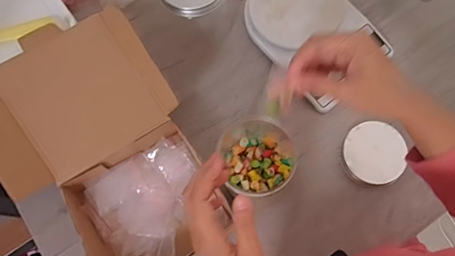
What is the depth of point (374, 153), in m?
0.518
